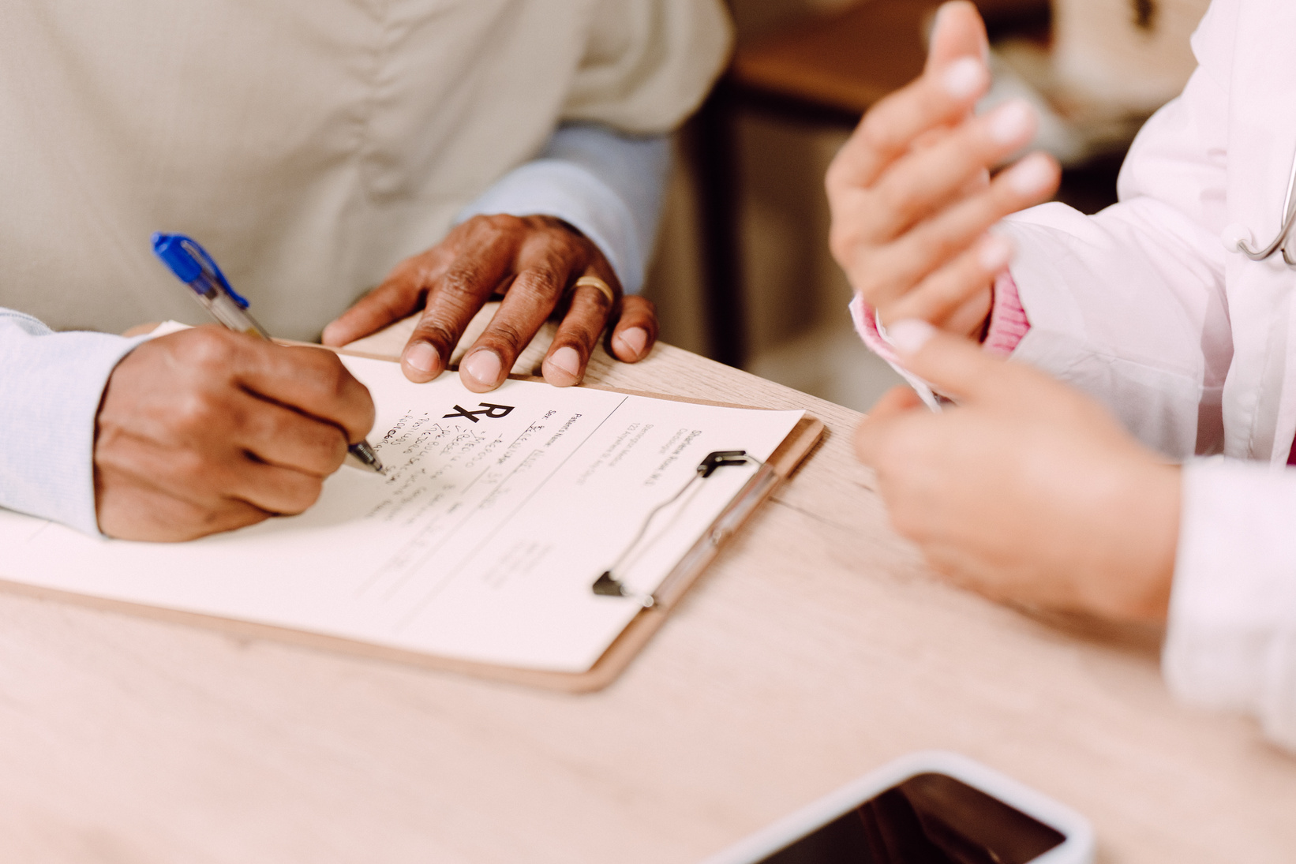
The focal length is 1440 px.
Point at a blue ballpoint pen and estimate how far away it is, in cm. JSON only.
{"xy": [226, 303], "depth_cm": 61.3}
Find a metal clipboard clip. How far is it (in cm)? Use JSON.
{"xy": [706, 540], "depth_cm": 53.4}
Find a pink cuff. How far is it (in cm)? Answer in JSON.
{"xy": [994, 336], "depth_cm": 57.1}
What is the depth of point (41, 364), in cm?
58.5
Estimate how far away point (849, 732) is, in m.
0.468
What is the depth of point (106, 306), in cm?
77.3
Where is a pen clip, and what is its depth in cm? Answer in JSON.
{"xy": [192, 263], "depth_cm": 59.0}
